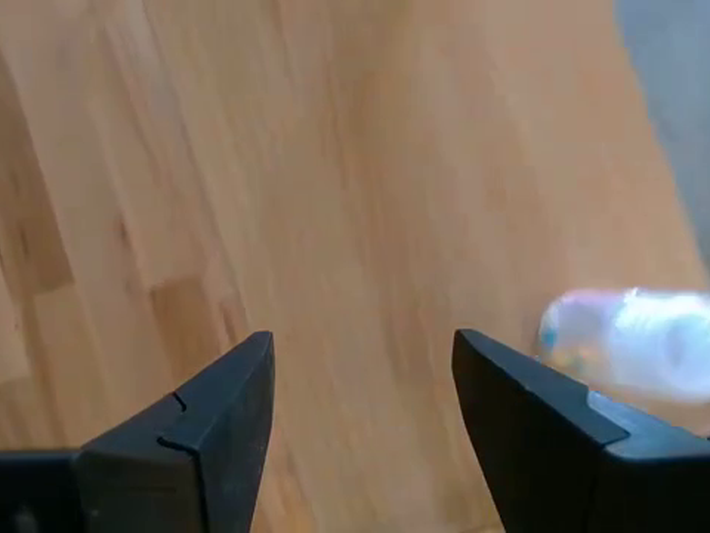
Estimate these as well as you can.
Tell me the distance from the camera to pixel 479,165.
20.6 centimeters
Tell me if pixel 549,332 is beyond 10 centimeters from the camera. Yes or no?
yes
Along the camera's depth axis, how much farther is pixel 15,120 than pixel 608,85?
9.6 centimeters
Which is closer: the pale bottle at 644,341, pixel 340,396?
the pale bottle at 644,341
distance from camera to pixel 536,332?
20.5 centimeters
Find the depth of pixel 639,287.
21.3 centimeters
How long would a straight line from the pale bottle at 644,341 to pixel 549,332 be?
4.4 centimeters
